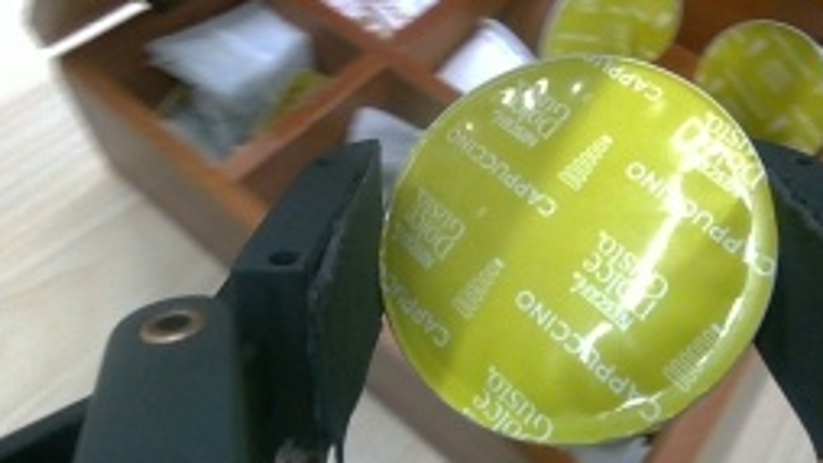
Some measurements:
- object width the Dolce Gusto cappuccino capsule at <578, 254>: 4.7 centimetres
